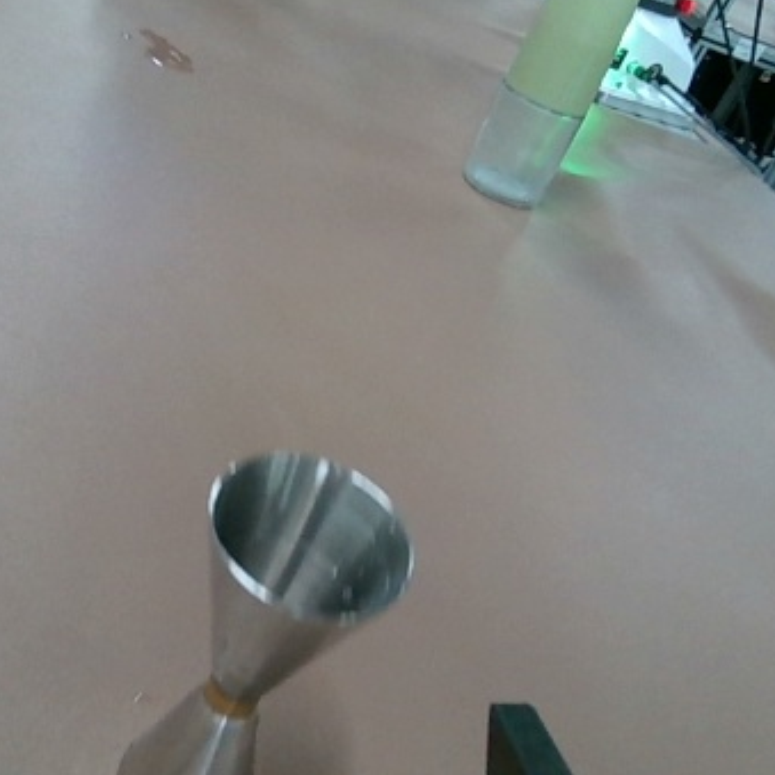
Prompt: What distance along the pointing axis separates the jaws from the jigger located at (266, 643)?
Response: 1.1 in

